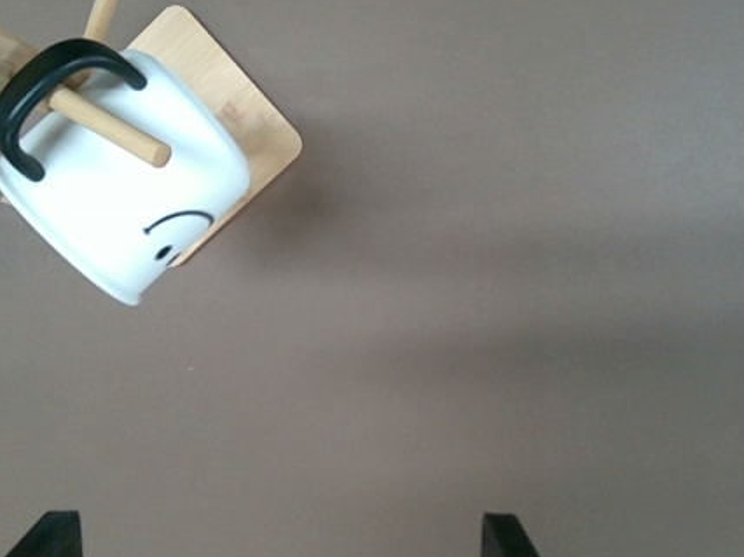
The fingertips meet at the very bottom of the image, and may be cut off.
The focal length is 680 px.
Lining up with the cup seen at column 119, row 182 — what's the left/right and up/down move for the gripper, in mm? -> The offset is 76 millimetres left and 98 millimetres up.
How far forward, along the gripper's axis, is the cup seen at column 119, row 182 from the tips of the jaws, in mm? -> 128 millimetres more.
